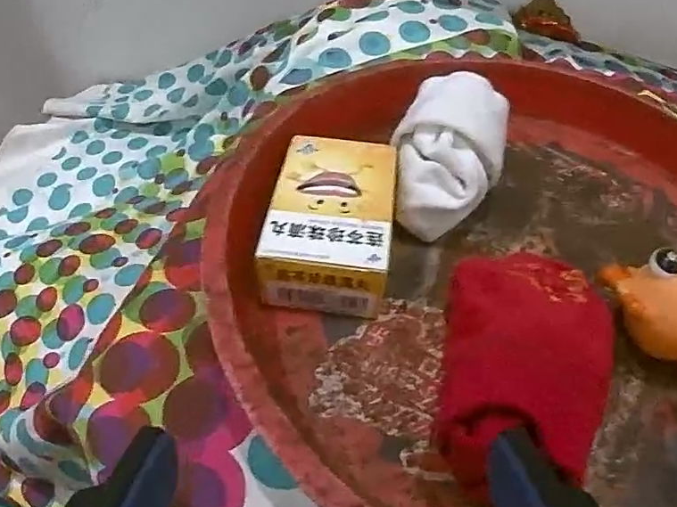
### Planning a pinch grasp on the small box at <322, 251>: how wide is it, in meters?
0.051 meters or so.

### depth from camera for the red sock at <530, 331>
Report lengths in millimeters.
The red sock at <530, 331> sits about 162 millimeters away.

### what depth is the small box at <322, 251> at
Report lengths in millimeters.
About 206 millimeters.

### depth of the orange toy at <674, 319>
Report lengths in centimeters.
About 18.3 centimeters.

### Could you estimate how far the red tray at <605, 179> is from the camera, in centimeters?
Approximately 29.7 centimeters.

